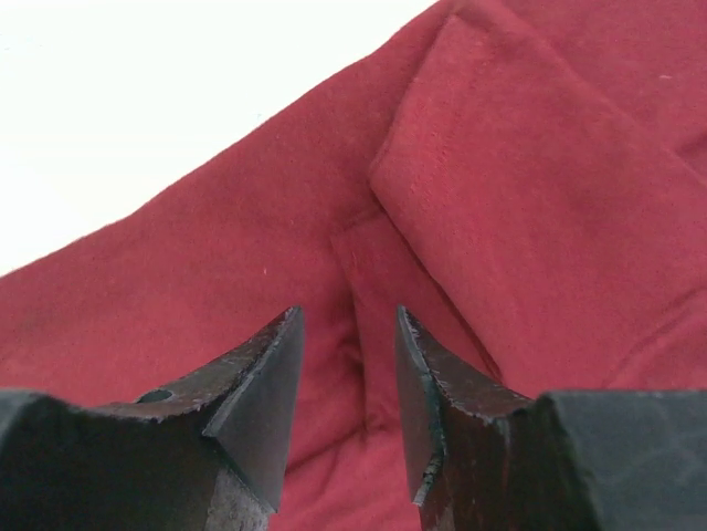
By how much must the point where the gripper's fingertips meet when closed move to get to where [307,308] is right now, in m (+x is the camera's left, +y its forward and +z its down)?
(0.017, 0.030, 0.000)

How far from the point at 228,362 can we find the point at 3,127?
127 mm

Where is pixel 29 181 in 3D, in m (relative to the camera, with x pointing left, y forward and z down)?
(0.119, 0.154, -0.029)

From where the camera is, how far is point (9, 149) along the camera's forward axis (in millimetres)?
150

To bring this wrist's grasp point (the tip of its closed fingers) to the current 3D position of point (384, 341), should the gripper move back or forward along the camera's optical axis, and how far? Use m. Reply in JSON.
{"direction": "forward", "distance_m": 0.039}

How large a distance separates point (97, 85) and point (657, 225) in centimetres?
23.0

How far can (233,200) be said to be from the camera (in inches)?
6.35

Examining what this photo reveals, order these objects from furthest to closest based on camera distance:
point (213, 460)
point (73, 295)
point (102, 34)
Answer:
point (73, 295), point (102, 34), point (213, 460)

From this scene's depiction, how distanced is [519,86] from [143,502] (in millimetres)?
168

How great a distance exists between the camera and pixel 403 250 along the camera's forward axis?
6.77 inches

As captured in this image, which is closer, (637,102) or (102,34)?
(102,34)

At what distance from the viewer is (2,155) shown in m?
0.150

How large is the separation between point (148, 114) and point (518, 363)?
18.5 centimetres

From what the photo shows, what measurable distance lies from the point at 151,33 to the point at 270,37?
39 millimetres

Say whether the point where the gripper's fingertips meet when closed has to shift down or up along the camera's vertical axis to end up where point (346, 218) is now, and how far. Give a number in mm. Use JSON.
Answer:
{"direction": "up", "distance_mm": 36}

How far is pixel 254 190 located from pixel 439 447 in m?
0.124

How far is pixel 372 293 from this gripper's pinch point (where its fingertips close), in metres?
0.031

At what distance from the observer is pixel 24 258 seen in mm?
162

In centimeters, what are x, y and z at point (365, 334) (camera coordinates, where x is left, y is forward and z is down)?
(-0.1, 18.5, 3.0)

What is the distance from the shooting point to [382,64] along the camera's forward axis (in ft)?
0.504

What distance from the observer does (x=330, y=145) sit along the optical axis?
15.9 centimetres

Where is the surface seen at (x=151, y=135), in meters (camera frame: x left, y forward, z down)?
(0.076, 0.155, -0.046)

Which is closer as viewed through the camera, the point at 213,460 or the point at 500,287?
the point at 213,460

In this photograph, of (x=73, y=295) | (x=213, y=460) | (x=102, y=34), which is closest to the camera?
(x=213, y=460)

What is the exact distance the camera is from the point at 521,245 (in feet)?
0.596

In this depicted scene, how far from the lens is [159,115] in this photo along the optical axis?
153 millimetres

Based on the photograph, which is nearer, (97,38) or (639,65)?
(97,38)
